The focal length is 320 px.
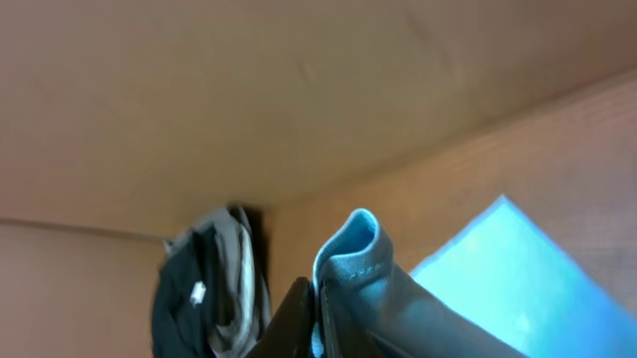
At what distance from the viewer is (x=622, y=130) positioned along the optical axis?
295mm

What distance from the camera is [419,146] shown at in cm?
42.1

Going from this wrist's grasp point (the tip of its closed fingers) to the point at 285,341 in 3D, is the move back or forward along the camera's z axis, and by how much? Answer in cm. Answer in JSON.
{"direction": "back", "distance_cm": 3.6}

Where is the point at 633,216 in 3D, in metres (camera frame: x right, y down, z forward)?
(0.267, 0.032, 0.269)

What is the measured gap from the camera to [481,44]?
27.7 centimetres

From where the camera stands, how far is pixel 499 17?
10.01 inches

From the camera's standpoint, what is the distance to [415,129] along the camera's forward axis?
1.272 ft

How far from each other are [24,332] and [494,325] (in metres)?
0.92

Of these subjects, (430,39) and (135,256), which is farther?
(135,256)

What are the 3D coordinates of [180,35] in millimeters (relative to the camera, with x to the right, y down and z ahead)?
(-115, -121, 273)

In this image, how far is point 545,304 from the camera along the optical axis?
28.9 centimetres

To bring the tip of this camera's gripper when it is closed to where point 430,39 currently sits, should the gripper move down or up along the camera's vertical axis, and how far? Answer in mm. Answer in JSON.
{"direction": "up", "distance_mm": 153}

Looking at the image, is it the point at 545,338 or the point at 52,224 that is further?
the point at 52,224

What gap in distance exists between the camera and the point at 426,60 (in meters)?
0.29

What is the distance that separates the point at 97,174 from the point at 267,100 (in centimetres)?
33.9

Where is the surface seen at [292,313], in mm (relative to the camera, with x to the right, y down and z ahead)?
(-5, 29, 70)

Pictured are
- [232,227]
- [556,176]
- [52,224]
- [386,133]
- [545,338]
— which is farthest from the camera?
[52,224]

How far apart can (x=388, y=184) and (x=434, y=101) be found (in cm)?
15.7

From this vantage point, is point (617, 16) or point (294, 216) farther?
point (294, 216)

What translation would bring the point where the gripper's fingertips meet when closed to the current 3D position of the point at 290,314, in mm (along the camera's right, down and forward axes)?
(-5, -5, -26)

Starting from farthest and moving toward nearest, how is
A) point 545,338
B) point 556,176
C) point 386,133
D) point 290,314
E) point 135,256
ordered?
point 135,256
point 386,133
point 556,176
point 545,338
point 290,314

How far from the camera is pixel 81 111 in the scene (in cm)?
36.4

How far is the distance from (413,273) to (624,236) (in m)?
0.20

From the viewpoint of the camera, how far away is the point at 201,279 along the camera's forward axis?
1.811 ft

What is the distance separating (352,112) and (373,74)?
0.06m

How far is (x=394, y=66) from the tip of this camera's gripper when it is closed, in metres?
0.26

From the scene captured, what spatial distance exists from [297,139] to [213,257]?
30.5cm
